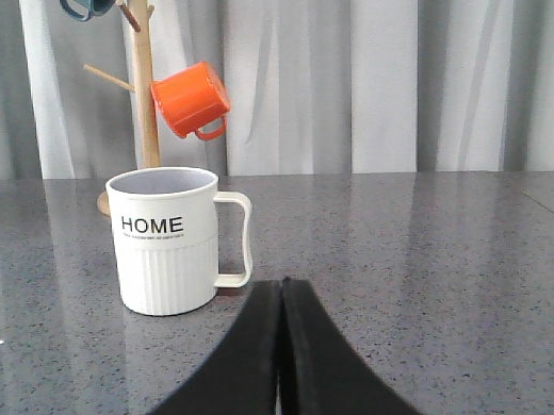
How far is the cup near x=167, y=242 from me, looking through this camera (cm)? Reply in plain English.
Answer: Looking through the camera, the cup near x=167, y=242 is about 37.5 centimeters away.
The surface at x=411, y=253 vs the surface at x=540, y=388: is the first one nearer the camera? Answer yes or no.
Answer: No.
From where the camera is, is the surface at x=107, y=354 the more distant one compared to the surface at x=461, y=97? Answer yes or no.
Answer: No.
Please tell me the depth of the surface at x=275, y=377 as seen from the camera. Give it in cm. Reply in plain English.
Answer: The surface at x=275, y=377 sits 8.4 centimeters from the camera.
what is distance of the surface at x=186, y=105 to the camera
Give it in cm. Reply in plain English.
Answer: From where the picture was taken, the surface at x=186, y=105 is about 59.1 centimeters away.
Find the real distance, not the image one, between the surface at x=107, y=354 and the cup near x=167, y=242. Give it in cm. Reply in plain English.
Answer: The distance from the surface at x=107, y=354 to the cup near x=167, y=242 is 8.4 centimeters.
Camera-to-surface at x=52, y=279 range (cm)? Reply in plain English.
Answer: From the lens, the surface at x=52, y=279 is about 46.1 centimeters away.
